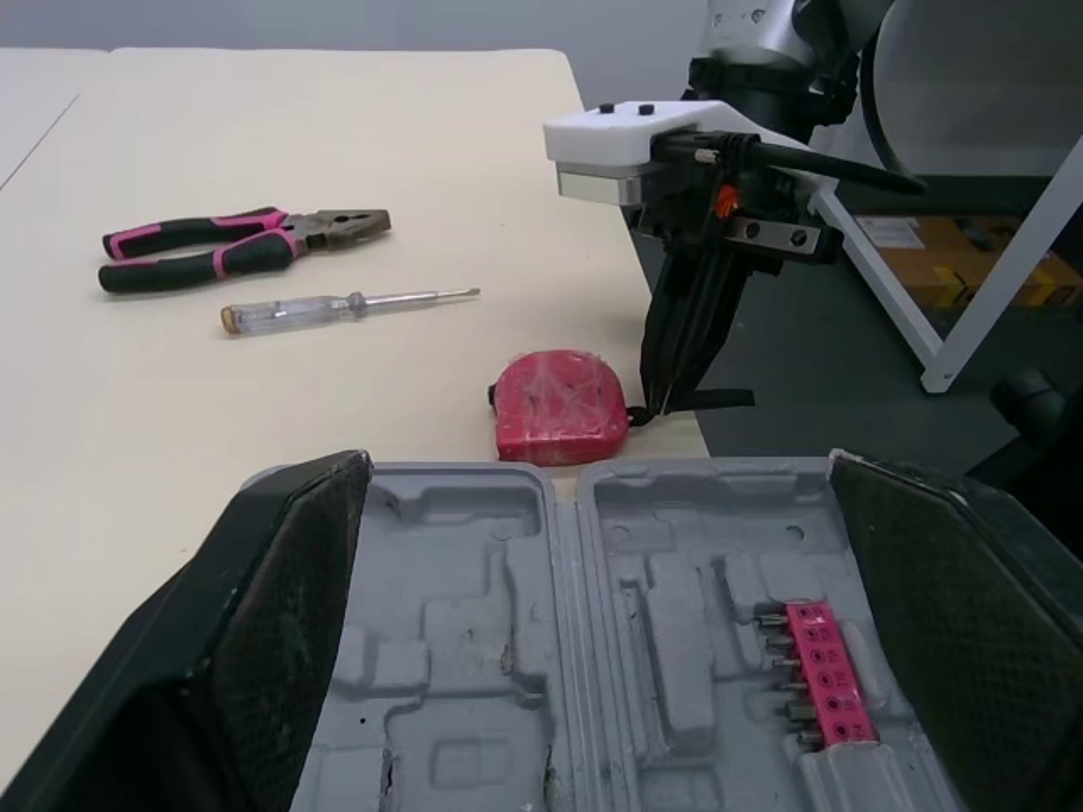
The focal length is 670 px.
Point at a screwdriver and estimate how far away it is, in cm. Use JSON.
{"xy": [283, 313], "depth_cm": 33.7}
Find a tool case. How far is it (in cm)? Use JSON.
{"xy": [554, 655], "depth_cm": 21.4}
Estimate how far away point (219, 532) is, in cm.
7.0
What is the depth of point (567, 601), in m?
0.227
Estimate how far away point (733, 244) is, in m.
0.251
